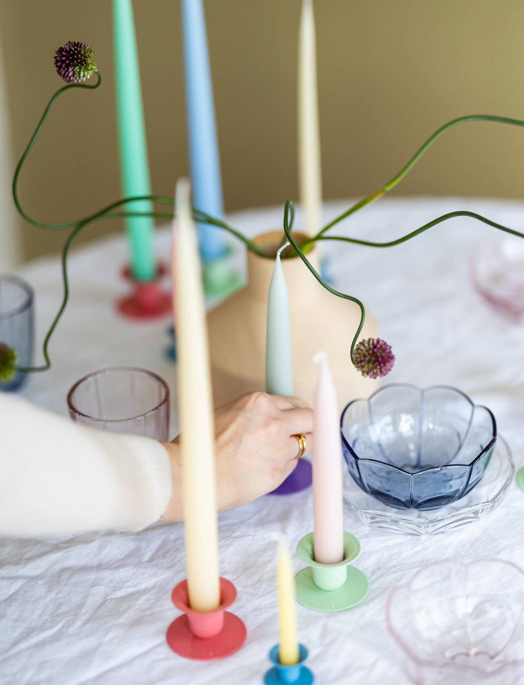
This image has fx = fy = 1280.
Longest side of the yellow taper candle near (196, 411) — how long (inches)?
11.5
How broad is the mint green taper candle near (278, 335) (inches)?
0.8
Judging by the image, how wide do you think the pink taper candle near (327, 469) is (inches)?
0.8
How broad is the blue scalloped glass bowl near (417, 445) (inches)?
5.5
